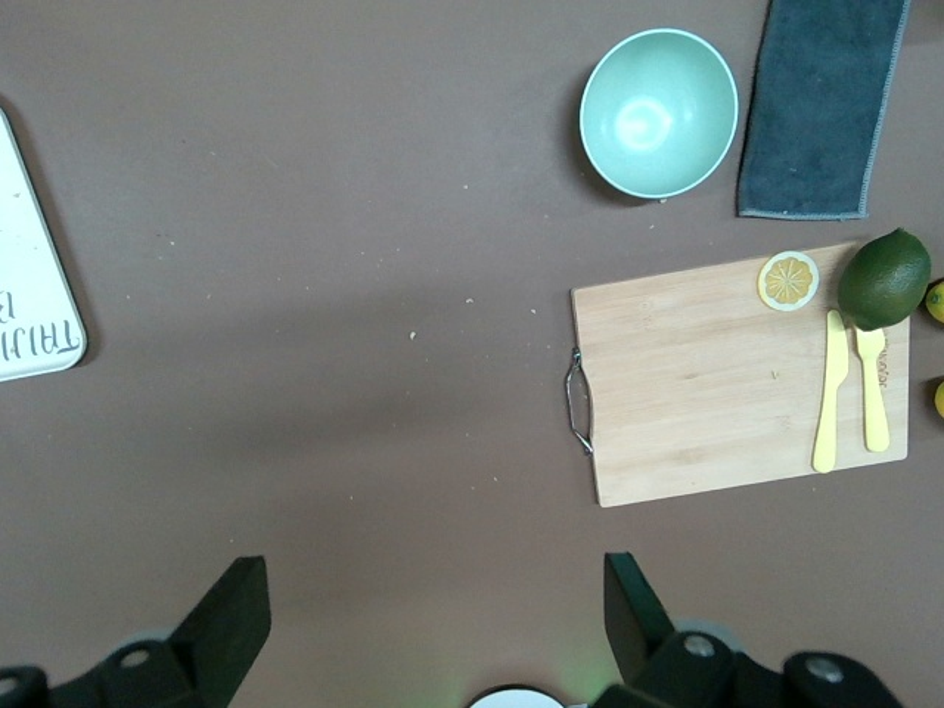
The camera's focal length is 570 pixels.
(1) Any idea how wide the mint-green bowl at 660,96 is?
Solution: Just about 13.5 centimetres.
